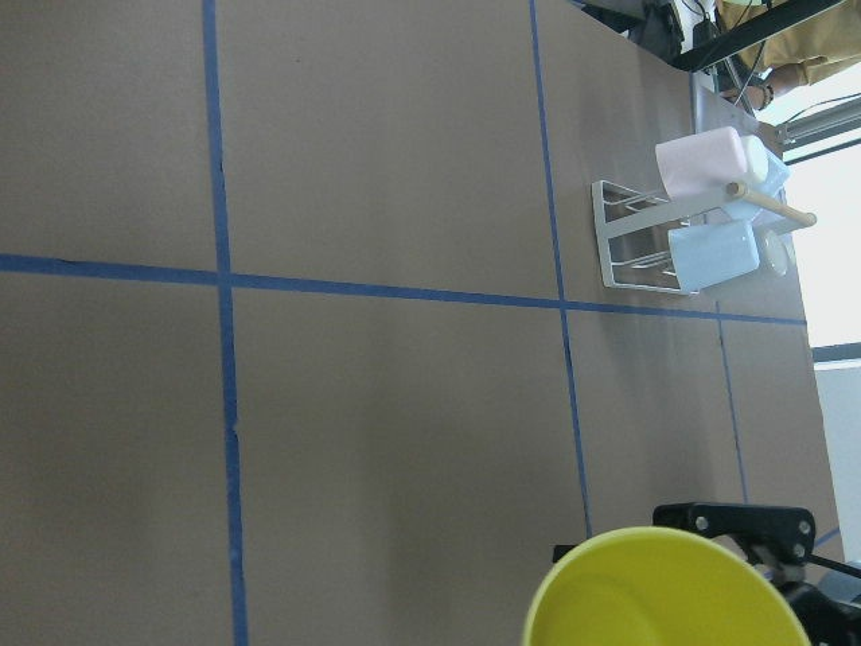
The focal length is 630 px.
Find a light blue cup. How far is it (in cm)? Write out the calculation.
Position in the image: (713, 255)
Edge pixels: (707, 225), (721, 282)
Span in the image = √((721 - 707)² + (282 - 225)²) = 59 px
Actual span ≈ 6.5 cm
Distance from the camera = focal length × actual span / span in the image = 630 × 6.5 / 59 = 69.4 cm
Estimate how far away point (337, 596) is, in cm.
46.4
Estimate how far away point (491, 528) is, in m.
0.581
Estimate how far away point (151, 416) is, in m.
0.396
